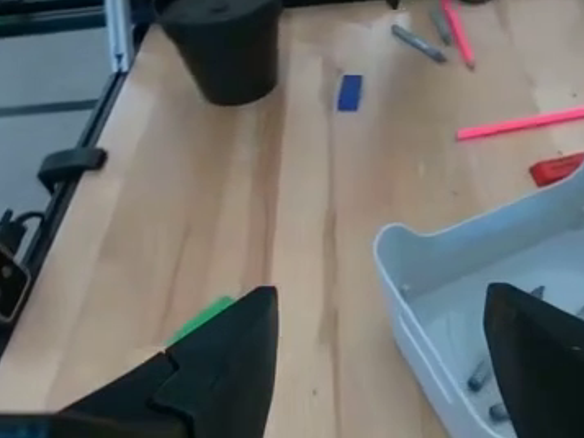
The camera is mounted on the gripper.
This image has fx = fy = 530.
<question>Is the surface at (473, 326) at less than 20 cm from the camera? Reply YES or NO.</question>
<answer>NO</answer>
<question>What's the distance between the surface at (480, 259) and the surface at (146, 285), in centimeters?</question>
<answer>about 24.0 cm</answer>
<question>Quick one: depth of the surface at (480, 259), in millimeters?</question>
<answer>about 346 mm</answer>
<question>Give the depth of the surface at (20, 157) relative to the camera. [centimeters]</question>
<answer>about 202.4 cm</answer>
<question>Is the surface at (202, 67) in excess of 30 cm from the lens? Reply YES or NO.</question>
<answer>YES</answer>
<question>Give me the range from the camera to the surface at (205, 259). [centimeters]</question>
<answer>about 40.7 cm</answer>
